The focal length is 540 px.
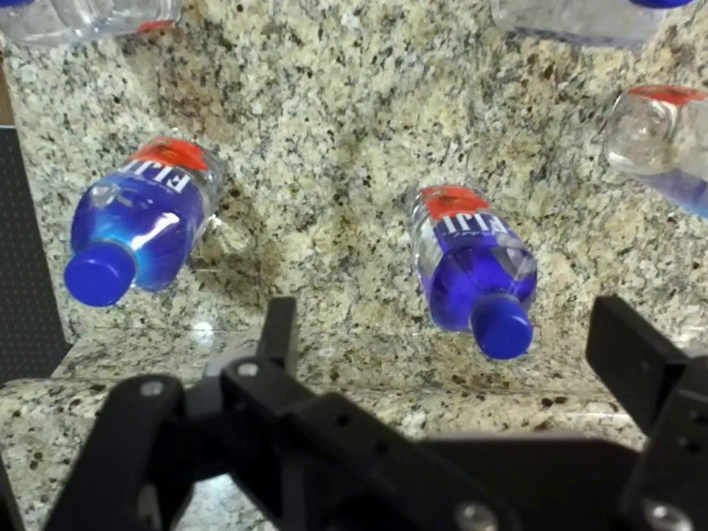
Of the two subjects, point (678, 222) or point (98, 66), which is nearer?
point (98, 66)

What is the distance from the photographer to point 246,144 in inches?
16.45

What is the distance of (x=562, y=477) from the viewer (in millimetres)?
87

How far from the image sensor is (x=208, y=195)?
36.4cm

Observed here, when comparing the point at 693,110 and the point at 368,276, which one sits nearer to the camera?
the point at 693,110

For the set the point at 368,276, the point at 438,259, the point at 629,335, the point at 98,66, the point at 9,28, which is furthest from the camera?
the point at 368,276

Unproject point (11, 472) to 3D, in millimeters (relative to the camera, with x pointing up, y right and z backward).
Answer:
(-157, -261, -407)

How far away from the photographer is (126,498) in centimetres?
7.9

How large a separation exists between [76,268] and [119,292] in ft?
0.08

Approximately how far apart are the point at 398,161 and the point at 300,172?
0.08 m

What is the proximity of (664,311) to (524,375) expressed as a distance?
15.3 cm

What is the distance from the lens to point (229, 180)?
43.0cm

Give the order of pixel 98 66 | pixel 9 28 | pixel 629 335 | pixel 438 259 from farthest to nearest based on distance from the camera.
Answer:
pixel 98 66 → pixel 9 28 → pixel 438 259 → pixel 629 335

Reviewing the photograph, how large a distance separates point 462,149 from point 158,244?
0.801 feet

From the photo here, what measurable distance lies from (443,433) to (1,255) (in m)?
1.39

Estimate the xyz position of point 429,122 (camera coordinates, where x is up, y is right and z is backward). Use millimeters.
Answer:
(110, 58, -414)

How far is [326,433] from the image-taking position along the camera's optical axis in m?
0.09

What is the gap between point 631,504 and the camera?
7.3 centimetres

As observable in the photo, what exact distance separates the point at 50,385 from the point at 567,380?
15.89 inches

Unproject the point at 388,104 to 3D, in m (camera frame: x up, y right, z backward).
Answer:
(0.121, 0.026, -0.407)

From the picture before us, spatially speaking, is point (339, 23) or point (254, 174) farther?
point (254, 174)

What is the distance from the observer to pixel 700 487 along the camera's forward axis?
0.243 feet

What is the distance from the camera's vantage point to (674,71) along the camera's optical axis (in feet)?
1.32
